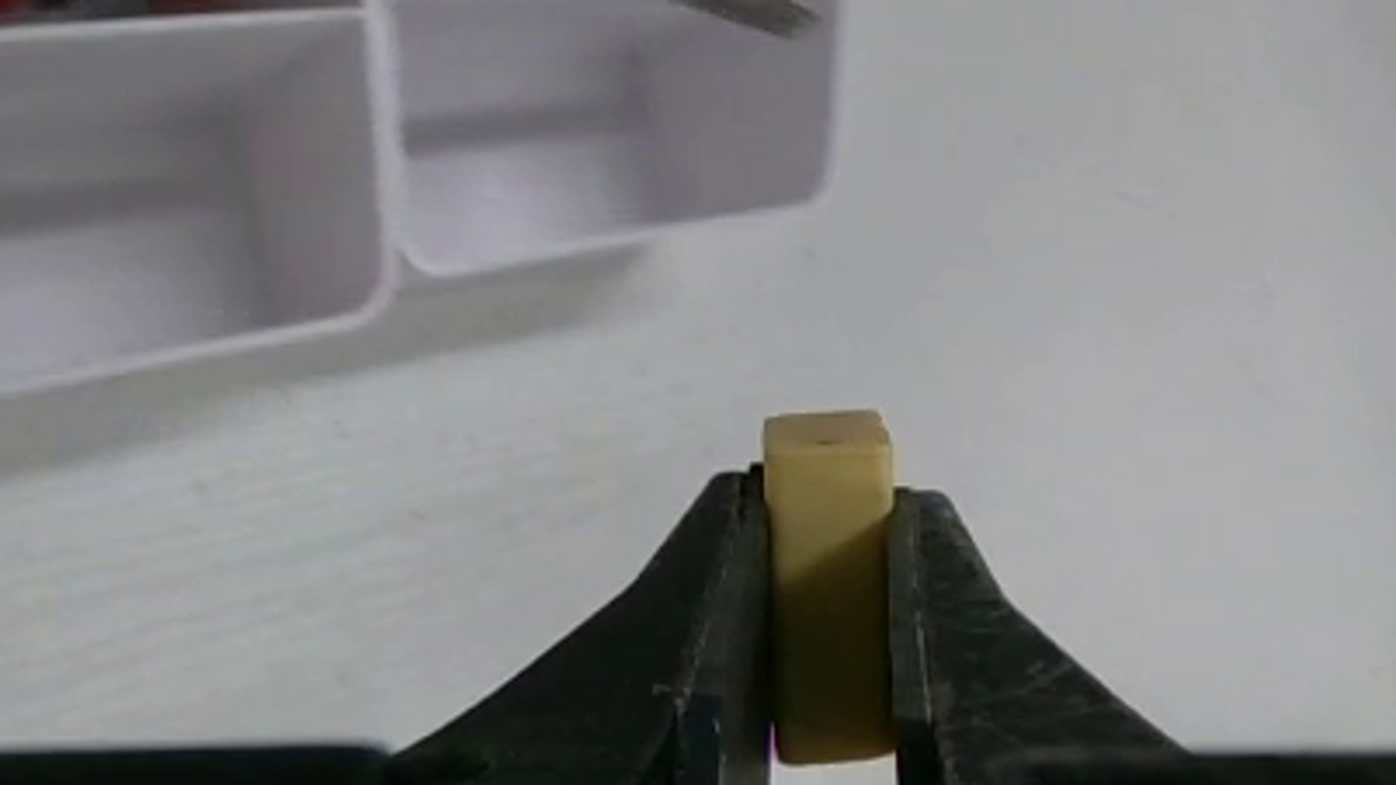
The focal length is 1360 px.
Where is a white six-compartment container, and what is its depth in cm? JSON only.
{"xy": [43, 206], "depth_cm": 26.1}
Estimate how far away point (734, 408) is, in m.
0.36
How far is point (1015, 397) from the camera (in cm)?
41.5
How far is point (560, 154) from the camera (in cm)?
32.6
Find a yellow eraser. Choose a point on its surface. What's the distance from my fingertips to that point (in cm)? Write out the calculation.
Where the fingertips would meet: at (845, 515), depth: about 14.9 cm
Yellow eraser: at (831, 467), depth: about 13.6 cm
Forward = object depth - fingertip depth = 13.6 - 14.9 = -1.3 cm
Right of the fingertips: about -0.1 cm
Down from the fingertips: about -0.6 cm
Total distance = sqrt(forward^2 + right^2 + down^2) = sqrt((-1.3)^2 + (-0.1)^2 + (-0.6)^2) = 1.4 cm
